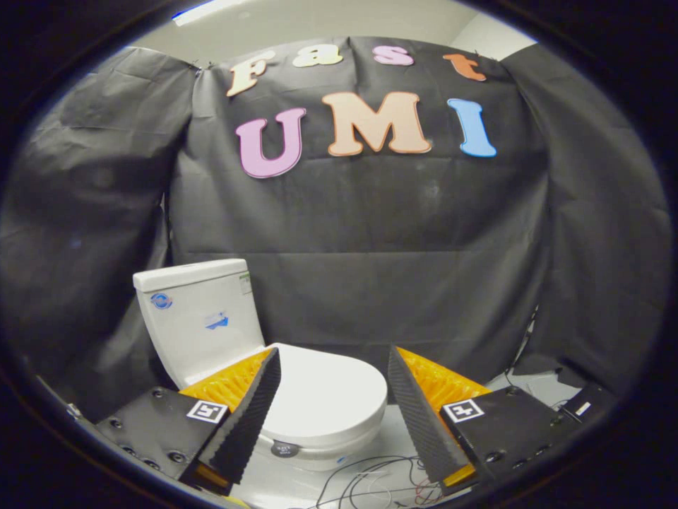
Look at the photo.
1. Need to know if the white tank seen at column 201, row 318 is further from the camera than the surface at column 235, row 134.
no
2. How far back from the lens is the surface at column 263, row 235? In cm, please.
80.9 cm
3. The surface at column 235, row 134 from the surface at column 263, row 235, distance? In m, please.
0.518 m
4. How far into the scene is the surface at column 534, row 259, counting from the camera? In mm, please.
658 mm
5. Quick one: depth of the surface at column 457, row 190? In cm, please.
68.3 cm
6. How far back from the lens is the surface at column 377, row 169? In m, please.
0.706 m
